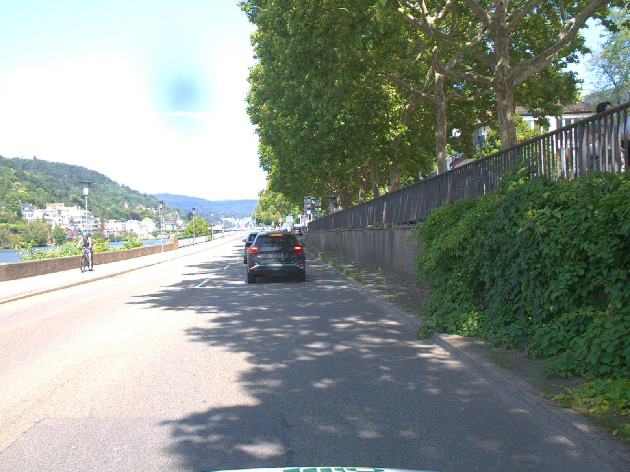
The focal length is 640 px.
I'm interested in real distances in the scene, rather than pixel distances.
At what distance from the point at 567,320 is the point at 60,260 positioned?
25765 millimetres

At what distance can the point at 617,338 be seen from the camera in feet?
18.7

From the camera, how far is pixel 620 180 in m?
6.36

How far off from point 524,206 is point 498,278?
1.35 metres

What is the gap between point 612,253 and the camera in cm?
592

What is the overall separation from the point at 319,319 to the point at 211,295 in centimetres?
518

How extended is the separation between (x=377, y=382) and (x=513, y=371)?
54.2 inches

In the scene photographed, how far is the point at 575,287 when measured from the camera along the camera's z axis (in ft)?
21.7

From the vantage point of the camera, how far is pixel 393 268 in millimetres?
18830

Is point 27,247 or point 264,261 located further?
point 27,247

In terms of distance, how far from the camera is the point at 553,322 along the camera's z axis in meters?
7.18

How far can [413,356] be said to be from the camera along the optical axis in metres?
7.91

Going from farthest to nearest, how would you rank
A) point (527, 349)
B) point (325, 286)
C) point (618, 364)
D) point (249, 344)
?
point (325, 286), point (249, 344), point (527, 349), point (618, 364)

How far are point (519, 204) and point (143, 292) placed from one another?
39.7ft

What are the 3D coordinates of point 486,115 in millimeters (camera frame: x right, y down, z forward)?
(10040, -6735, 37454)

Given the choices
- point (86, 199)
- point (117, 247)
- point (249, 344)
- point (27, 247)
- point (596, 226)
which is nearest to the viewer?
point (596, 226)

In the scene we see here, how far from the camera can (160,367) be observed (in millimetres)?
7285

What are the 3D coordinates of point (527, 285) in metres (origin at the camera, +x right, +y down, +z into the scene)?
(2.54, 0.57, 7.67)

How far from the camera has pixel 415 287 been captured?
15.4 m

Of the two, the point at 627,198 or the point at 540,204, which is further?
the point at 540,204

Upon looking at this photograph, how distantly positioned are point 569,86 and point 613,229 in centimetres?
2391

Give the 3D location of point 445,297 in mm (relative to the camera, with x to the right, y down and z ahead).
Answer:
(2125, 956, 10463)

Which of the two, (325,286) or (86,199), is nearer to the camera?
(325,286)
